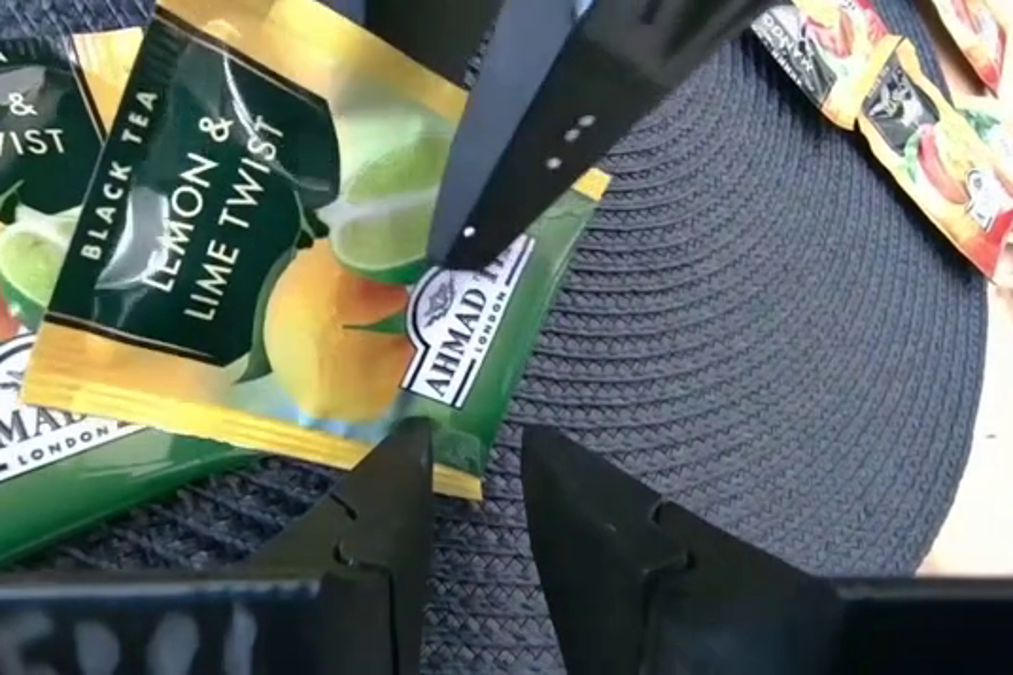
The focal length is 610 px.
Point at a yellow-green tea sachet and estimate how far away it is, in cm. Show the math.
Location: (257, 326)
Endpoints: (94, 172), (536, 335)
Size in the image = sqrt((536 - 94)^2 + (335 - 172)^2) = 471 px
Physical size ≈ 7.5 cm
Depth = focal length * physical size / size in the image = 610 * 7.5 / 471 = 9.7 cm
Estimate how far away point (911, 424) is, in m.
0.176
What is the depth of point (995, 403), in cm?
19.7
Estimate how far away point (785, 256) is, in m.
0.171
